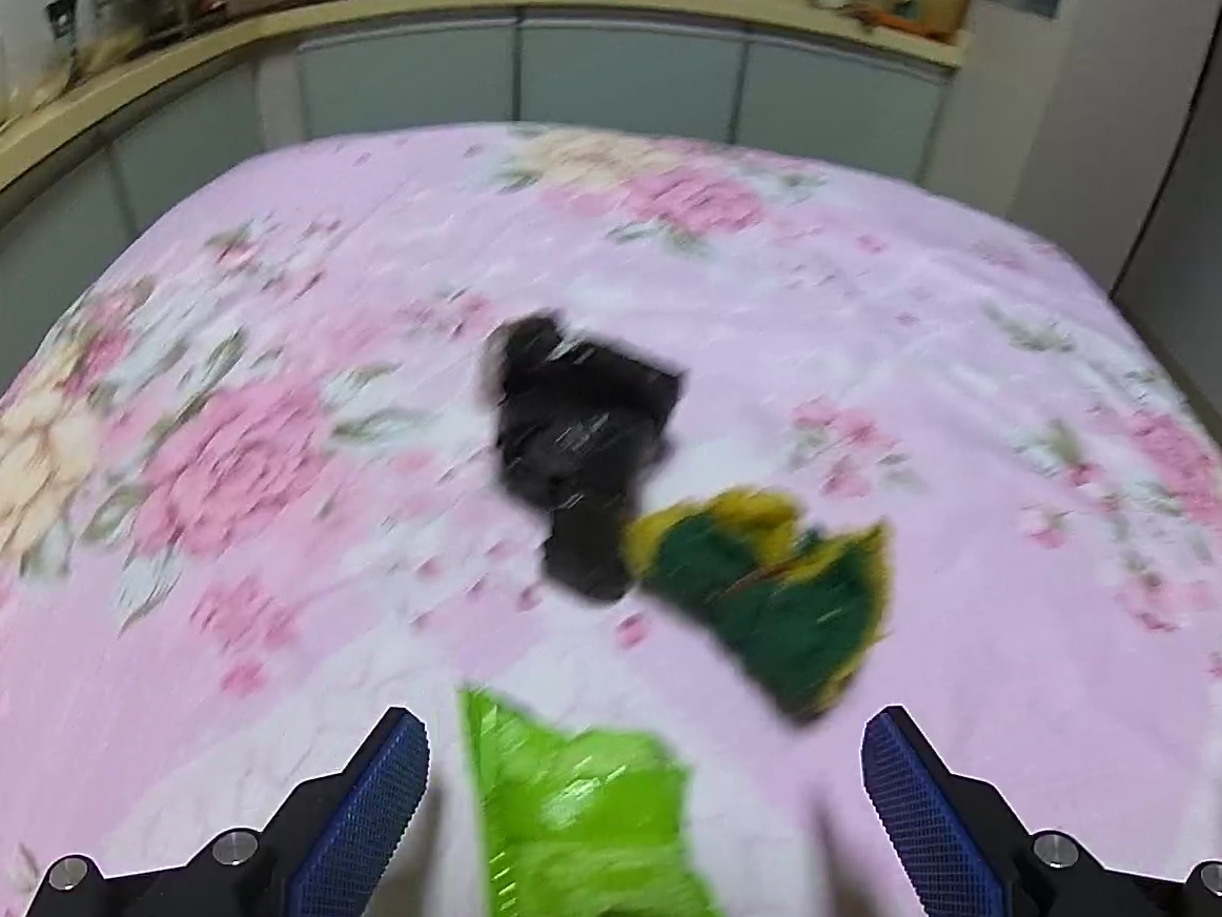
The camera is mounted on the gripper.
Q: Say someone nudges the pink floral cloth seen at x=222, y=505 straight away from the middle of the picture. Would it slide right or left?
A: left
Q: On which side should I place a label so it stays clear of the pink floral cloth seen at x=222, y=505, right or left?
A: right
